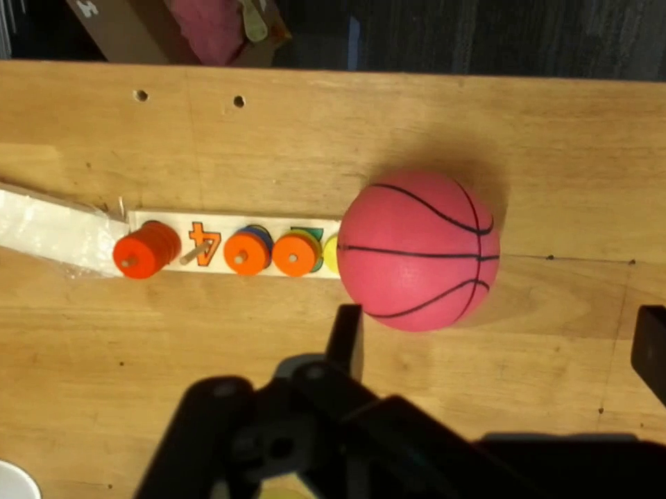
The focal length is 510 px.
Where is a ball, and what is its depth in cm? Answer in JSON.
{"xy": [419, 244], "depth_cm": 32.0}
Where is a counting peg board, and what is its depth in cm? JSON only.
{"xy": [200, 227], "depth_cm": 43.7}
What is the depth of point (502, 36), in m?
1.183
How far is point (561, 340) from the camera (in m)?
0.464
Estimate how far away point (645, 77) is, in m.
1.197
